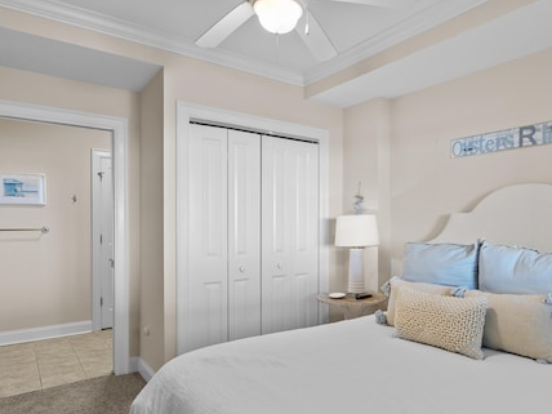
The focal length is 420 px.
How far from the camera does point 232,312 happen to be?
3.37 m

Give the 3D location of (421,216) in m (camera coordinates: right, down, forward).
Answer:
(1.17, 0.07, 3.27)

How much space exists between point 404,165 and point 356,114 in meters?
0.73

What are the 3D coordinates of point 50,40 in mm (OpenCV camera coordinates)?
(-1360, -1015, 2756)

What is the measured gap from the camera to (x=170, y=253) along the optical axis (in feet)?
10.2

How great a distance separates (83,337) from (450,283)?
412cm

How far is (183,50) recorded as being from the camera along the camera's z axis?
3161 mm

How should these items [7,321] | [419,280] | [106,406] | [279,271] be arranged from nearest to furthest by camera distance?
1. [419,280]
2. [106,406]
3. [279,271]
4. [7,321]

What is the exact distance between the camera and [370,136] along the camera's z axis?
3651 millimetres

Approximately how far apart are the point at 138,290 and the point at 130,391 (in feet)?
2.61

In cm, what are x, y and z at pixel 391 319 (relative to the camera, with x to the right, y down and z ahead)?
(67, 65, 235)

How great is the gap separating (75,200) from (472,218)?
4241 mm

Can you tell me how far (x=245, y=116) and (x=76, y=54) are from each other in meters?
1.21

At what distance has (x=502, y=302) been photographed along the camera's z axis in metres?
1.87

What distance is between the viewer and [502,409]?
1.28 m

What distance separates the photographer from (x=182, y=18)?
278cm

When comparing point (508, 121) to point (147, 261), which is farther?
point (147, 261)

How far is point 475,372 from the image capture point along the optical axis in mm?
1610

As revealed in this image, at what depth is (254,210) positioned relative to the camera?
11.4 feet

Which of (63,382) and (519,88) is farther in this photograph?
(63,382)

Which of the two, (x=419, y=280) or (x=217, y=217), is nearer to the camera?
(x=419, y=280)

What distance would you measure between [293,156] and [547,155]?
1.98 metres

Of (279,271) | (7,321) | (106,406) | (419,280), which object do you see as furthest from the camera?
(7,321)
